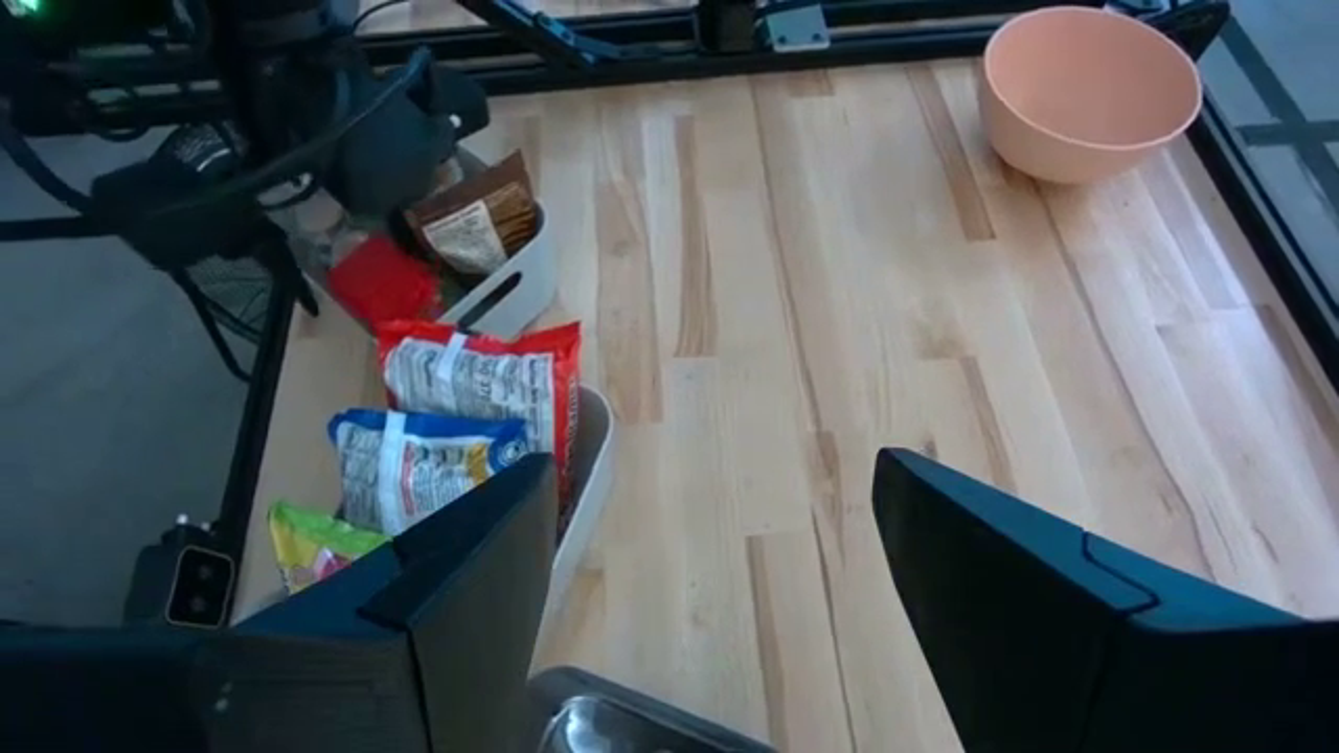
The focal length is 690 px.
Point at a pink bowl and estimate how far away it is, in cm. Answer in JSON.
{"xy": [1091, 82], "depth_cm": 53.6}
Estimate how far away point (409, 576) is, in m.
0.067
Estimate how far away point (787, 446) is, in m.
0.450
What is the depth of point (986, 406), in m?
0.457
